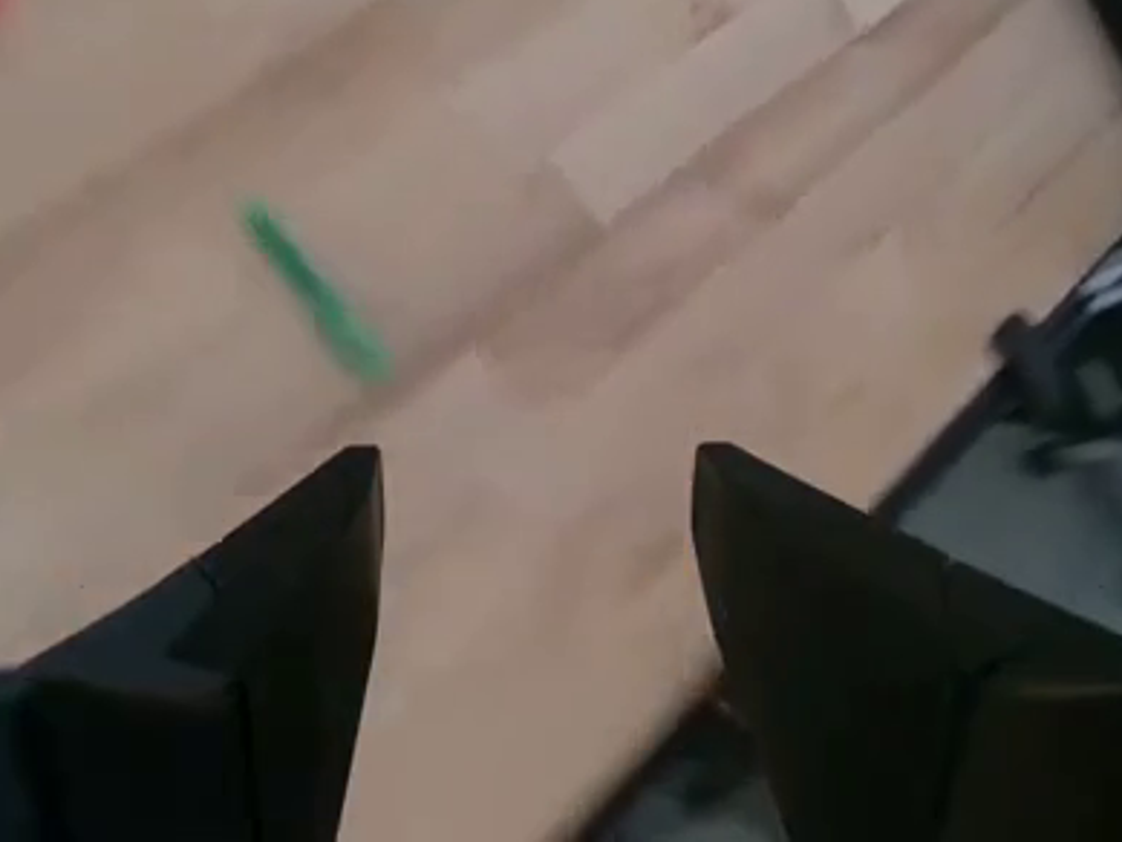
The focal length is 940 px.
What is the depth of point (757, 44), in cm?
46.0
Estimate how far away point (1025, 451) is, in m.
0.53
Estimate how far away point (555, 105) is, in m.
0.42
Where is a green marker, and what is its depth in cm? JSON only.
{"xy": [353, 341], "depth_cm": 38.3}
